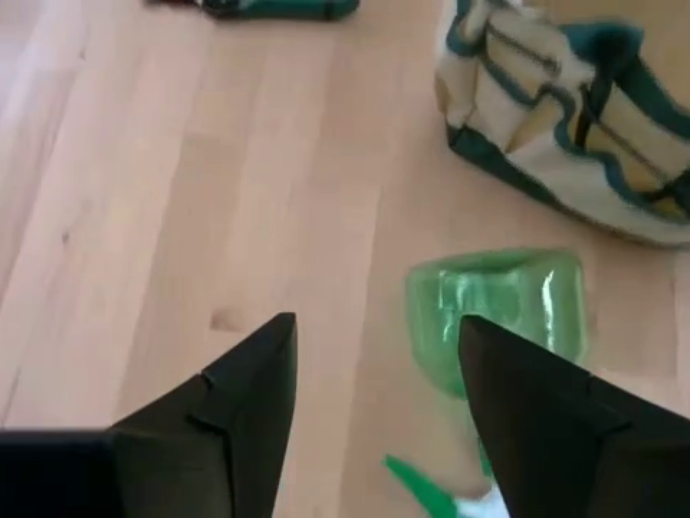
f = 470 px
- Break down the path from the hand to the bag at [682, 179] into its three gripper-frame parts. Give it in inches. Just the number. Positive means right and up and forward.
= [+5.0, +0.8, +3.5]
